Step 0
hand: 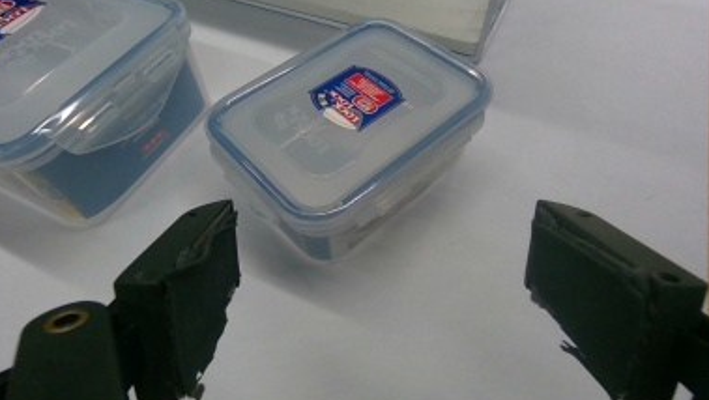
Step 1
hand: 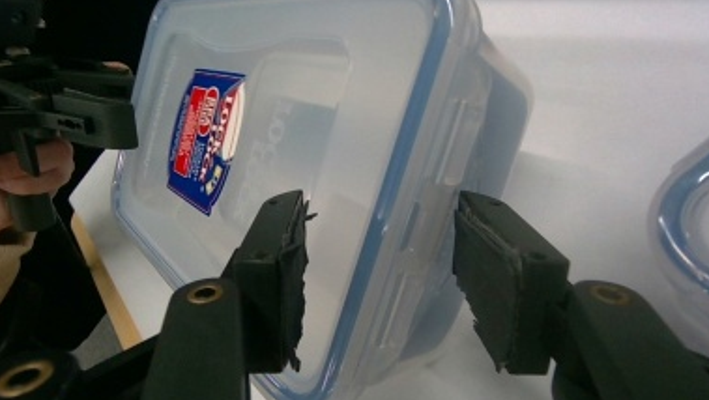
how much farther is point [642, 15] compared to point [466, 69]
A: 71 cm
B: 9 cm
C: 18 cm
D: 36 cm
B
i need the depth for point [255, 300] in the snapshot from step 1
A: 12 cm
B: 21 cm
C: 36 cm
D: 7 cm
D
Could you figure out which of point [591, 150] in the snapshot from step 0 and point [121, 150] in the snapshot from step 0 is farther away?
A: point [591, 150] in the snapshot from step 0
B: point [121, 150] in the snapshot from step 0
A
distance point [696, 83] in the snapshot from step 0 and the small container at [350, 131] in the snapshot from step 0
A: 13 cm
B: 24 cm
B
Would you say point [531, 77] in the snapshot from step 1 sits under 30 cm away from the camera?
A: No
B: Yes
B
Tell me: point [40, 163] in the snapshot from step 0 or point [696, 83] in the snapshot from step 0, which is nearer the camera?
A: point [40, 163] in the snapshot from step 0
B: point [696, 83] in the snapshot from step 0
A
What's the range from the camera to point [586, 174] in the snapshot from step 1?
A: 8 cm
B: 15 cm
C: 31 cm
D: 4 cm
B
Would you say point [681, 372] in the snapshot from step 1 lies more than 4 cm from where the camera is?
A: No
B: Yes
B
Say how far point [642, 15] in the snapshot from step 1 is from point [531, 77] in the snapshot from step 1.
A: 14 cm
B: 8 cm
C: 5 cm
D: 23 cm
C
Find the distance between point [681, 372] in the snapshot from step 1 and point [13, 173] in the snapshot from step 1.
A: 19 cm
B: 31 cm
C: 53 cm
B
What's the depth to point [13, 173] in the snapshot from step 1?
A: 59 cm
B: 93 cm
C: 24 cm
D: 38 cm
C
